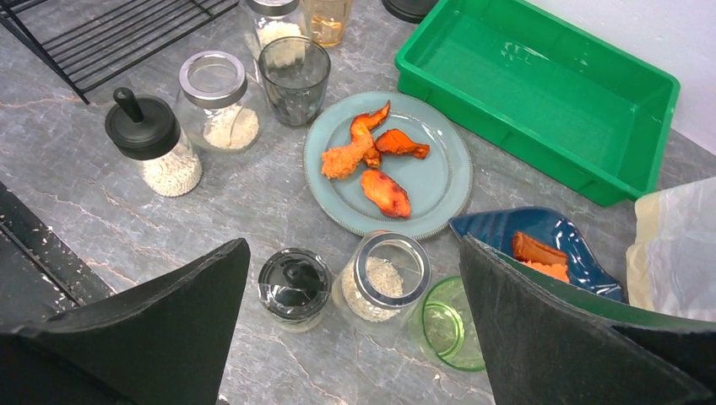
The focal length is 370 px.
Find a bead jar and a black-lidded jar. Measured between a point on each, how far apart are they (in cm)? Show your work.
Bead jar: pixel (381, 283), depth ≈ 32.0 cm
Black-lidded jar: pixel (294, 276), depth ≈ 30.2 cm
Difference in the image plane ≈ 7.4 cm
Depth difference = 32.0 − 30.2 = 1.8 cm
Distance = √(difference in the image plane² + depth difference²) = √(7.4² + 1.8²) = 7.6 cm
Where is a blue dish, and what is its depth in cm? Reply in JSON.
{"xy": [493, 227], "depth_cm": 44.8}
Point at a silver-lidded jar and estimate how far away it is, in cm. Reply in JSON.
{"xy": [274, 18], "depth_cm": 45.5}
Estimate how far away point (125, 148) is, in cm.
34.0
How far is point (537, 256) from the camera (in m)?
0.43
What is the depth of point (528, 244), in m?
0.44
